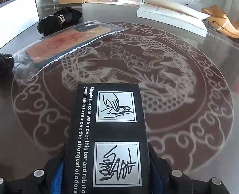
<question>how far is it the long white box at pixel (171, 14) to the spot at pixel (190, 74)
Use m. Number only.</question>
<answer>0.250</answer>
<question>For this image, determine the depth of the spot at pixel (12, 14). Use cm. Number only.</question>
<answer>24.9</answer>
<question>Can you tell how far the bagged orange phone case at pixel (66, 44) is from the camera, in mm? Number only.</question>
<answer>218</answer>
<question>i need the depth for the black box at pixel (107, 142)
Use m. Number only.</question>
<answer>0.092</answer>
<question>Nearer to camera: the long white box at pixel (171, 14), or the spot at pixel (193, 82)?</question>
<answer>spot at pixel (193, 82)</answer>
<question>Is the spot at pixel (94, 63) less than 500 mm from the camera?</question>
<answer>Yep</answer>
